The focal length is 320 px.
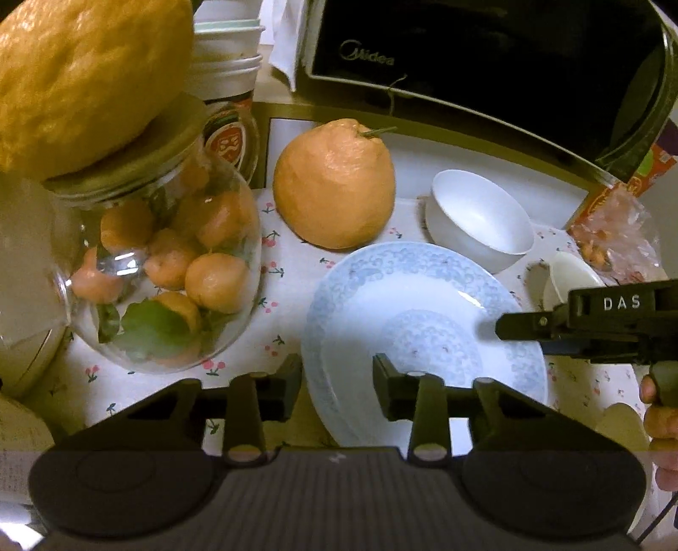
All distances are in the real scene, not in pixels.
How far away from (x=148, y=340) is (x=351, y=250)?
169mm

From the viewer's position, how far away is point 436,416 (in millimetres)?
74

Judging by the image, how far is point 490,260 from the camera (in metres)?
0.24

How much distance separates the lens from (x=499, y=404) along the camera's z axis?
0.254 feet

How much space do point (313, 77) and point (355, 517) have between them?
23.1 cm

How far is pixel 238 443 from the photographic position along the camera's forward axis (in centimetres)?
6.2

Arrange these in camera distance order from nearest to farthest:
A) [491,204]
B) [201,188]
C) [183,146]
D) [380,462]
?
[380,462] < [183,146] < [201,188] < [491,204]

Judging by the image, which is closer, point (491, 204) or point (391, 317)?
point (391, 317)

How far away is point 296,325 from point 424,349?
0.292 ft

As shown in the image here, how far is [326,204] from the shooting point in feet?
0.68

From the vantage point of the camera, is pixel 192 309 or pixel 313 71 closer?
pixel 192 309

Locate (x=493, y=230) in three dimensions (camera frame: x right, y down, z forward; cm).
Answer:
(16.2, -5.9, 29.5)

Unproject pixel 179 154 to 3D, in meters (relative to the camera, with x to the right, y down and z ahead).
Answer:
(-0.062, -0.052, 0.106)

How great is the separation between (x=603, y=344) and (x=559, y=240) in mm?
232

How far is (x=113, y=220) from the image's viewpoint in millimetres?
100

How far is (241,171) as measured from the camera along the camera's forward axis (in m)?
0.23

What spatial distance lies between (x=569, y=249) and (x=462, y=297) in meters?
0.25

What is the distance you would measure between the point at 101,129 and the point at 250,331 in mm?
150

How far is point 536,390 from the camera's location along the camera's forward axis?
18.5cm

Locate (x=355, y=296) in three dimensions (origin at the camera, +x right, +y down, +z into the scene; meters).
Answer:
(0.013, 0.006, 0.217)

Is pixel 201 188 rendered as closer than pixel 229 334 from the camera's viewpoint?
Yes

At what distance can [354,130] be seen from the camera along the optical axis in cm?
19.6

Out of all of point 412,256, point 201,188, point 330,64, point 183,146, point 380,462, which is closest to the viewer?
point 380,462
